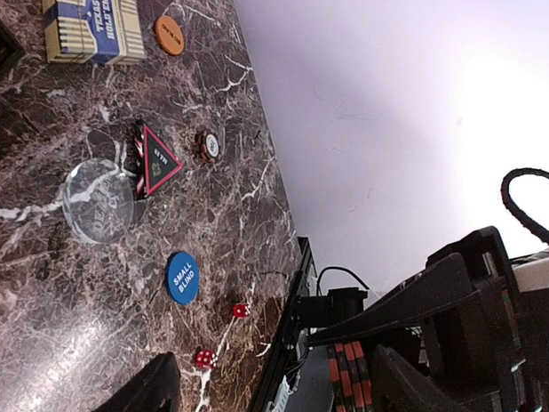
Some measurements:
Query: Is pixel [414, 213] set back farther from the camera than pixel [155, 129]?
Result: yes
Query: Identify the one closer to the camera: pixel [404, 7] or pixel [218, 202].
Result: pixel [218, 202]
Query: Depth-wise, which is further back, pixel [436, 265] or pixel [61, 107]?
Result: pixel [61, 107]
Query: What's the z-distance of pixel [30, 27] from the camera in m?
Result: about 0.133 m
Query: Q: distance between pixel [61, 107] and pixel [414, 213] in m?
Result: about 0.680 m
